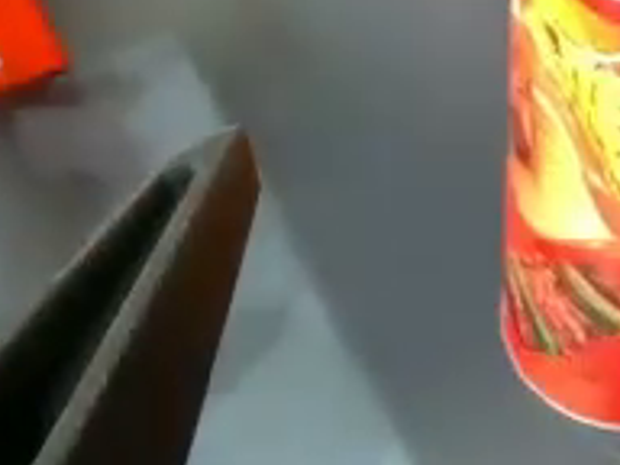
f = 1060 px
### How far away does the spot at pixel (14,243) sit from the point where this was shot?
about 13.5 inches

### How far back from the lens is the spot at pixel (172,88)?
about 14.5 inches

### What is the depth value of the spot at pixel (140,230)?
about 4.4 inches

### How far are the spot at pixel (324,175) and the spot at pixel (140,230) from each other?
about 9.1 inches

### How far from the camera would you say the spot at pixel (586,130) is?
about 6.9 inches

